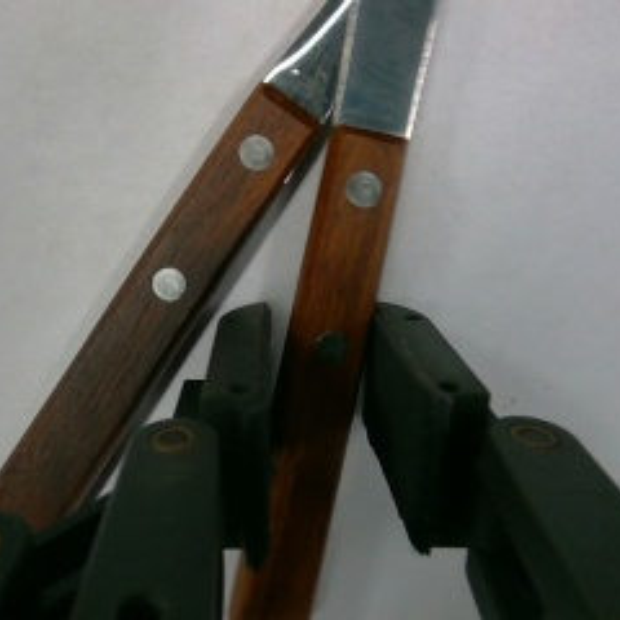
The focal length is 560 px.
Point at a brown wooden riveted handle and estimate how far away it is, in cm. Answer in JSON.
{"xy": [55, 471], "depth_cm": 9.5}
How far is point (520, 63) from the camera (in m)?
0.10
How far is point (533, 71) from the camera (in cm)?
10.0
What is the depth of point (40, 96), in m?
0.10
